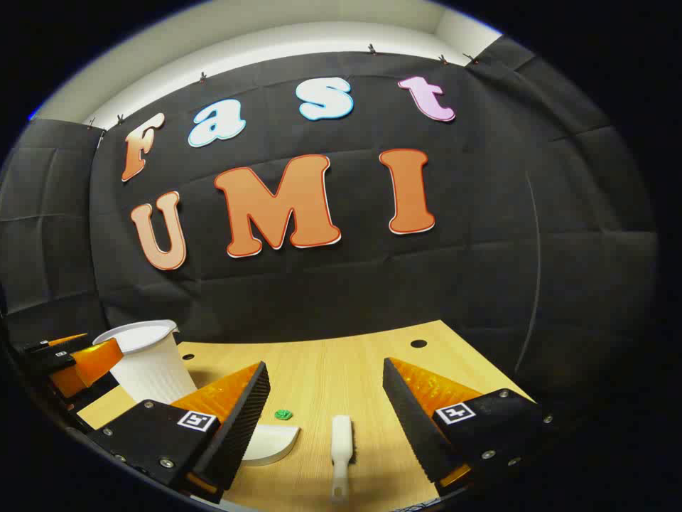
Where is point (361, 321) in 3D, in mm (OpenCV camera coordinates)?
(74, 247, 737)

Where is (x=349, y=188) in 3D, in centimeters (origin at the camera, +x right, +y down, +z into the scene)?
(3.0, -22.9, 65.3)

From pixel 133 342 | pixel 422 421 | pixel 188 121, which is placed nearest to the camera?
pixel 422 421

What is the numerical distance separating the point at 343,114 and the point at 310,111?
11.0 cm

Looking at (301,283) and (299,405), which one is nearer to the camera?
(299,405)

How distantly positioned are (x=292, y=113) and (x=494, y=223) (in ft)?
2.736

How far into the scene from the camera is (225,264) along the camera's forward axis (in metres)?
0.654

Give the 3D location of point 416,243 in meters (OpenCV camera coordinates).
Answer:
(0.245, -0.046, 0.707)

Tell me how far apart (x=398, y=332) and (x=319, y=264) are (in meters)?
0.387

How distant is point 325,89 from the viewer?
59.5 centimetres

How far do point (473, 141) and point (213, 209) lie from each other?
0.983 meters

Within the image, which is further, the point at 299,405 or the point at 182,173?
the point at 182,173

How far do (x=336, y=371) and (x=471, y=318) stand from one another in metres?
0.591

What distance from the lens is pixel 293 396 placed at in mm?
442

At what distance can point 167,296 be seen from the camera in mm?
636

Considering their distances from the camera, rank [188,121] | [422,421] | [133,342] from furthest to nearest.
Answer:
[188,121]
[133,342]
[422,421]

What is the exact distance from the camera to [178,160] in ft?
1.845

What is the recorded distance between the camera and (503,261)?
72.6cm

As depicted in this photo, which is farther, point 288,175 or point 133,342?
point 288,175

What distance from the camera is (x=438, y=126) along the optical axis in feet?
2.145

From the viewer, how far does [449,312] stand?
770mm

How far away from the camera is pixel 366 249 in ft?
2.267

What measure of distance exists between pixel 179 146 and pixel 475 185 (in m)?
1.066
